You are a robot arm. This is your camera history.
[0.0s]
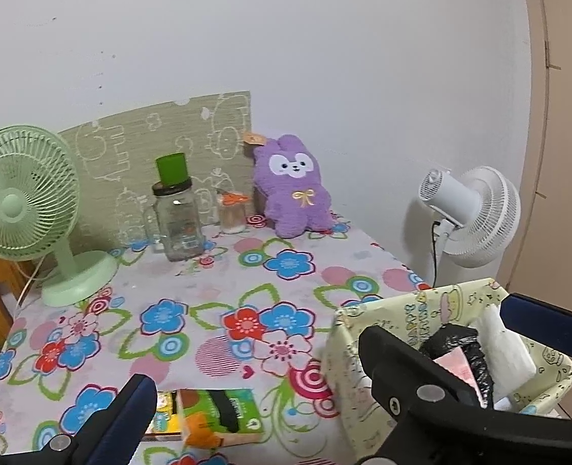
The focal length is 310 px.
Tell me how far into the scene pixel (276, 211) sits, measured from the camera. 0.594 m
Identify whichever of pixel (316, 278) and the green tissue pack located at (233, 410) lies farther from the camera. pixel (316, 278)
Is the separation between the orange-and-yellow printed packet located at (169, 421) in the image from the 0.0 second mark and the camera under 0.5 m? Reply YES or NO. YES
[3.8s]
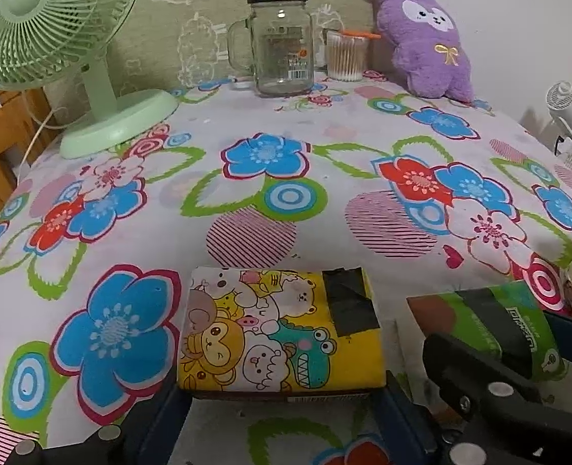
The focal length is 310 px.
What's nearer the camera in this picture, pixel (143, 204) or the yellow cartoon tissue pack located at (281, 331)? the yellow cartoon tissue pack located at (281, 331)
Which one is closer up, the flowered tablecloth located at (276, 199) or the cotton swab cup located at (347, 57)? the flowered tablecloth
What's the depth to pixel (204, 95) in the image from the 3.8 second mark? 0.403 m
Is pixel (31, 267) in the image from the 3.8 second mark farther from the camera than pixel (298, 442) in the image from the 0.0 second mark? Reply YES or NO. NO
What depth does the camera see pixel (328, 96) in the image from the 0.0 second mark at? 0.667 m
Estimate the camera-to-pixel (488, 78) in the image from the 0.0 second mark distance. 0.785 m
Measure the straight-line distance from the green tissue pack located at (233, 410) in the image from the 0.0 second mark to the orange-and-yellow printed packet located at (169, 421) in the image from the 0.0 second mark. 0.065 m
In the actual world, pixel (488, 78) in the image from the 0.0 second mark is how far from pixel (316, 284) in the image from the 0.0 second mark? 0.931 m
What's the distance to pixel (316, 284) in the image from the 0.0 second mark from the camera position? 0.454 m
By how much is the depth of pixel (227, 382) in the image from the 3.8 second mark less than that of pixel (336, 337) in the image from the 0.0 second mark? 0.150 m
